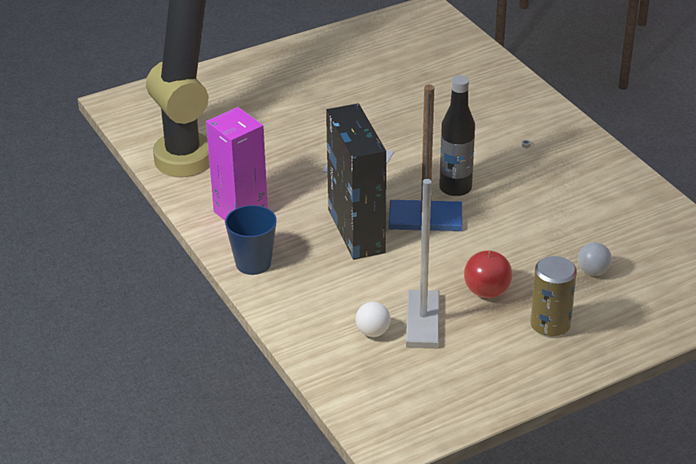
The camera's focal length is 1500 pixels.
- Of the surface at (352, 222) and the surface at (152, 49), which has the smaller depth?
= surface at (352, 222)
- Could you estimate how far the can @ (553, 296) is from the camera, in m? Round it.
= 2.4
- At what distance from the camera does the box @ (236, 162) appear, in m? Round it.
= 2.6
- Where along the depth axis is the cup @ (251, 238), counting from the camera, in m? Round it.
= 2.5
